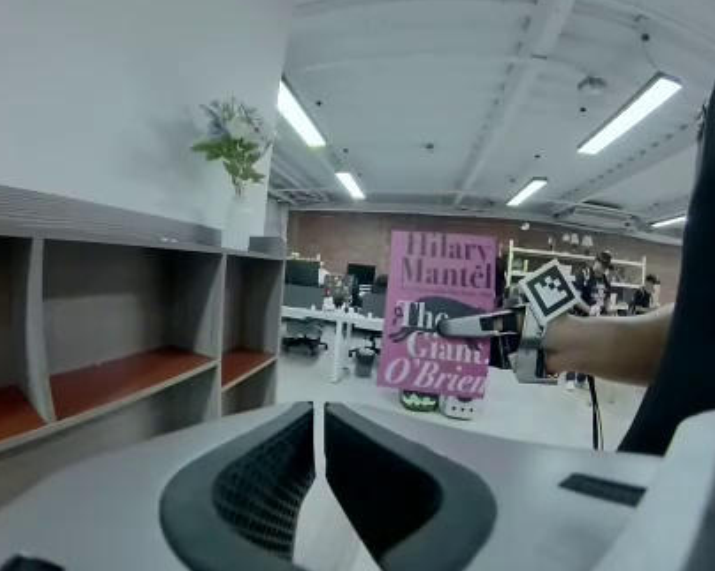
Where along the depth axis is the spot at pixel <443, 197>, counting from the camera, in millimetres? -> 4465
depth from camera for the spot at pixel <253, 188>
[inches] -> 28.3
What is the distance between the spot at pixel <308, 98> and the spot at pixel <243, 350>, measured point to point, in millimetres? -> 2497
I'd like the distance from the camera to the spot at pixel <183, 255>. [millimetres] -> 456
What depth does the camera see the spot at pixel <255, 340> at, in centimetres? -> 72.2
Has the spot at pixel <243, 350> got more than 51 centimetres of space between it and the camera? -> yes
